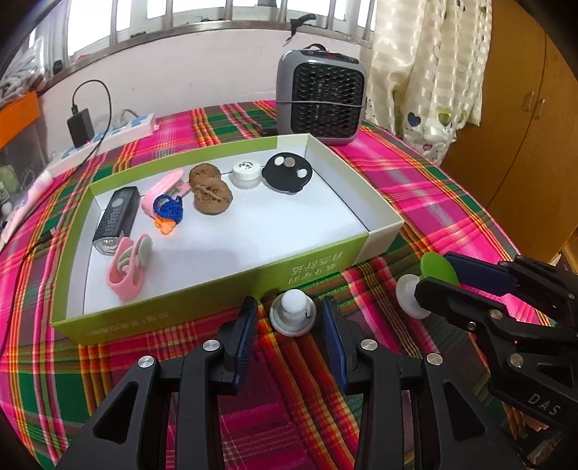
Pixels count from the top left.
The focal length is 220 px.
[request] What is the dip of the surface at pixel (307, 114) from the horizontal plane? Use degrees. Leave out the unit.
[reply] 84
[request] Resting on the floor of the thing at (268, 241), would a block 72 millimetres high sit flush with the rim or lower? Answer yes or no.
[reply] no
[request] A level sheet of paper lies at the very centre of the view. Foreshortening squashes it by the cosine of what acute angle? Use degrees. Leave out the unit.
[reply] 43
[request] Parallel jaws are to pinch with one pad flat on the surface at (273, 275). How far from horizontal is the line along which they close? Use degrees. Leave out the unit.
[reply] 1
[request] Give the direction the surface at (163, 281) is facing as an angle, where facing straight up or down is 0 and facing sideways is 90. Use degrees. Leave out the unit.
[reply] 1
